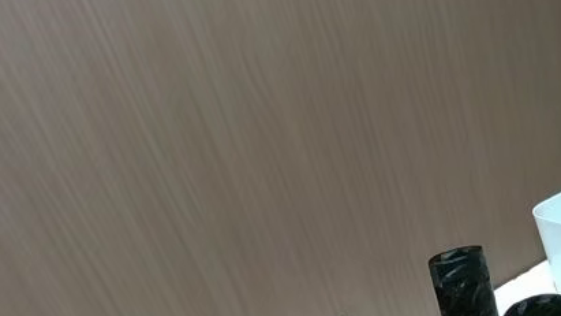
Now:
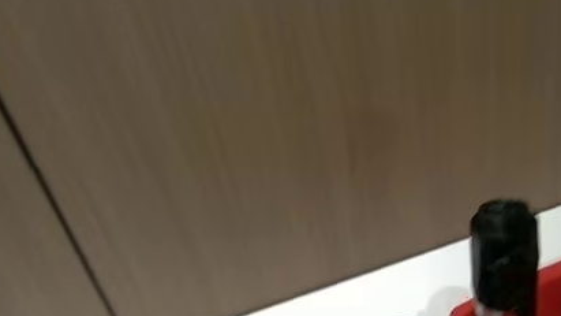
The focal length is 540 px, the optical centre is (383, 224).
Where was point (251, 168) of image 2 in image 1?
out of view
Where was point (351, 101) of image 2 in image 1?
[233, 260]
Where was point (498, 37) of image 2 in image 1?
[353, 182]
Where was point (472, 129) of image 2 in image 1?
[353, 260]
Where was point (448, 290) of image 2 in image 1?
out of view
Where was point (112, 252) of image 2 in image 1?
out of view
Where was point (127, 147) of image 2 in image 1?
out of view
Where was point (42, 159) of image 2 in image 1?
out of view
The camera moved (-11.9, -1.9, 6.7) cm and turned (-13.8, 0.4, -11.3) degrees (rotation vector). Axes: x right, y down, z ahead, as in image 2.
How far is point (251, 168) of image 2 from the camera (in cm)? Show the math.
Match in image 1: out of view, so can't triangulate
Depth by eye: about 45.9 cm
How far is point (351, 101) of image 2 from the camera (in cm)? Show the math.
Match in image 1: (233, 260)
Lens distortion: small
With the camera's turn undone = (233, 260) rotated by (13.8, -0.4, 11.3) degrees = (235, 98)
Shift in x = 235 - 351 = -116 px
Pixels from centre = 235 - 383 = -148 px
Depth = (focal length * move right - pixels from centre * move ahead) / shift = (540 * (-11.9) - (-148) * 6.7) / (-116) = (-6426 - (-991.6)) / (-116) = -5434.4 / (-116) = 46.8 cm
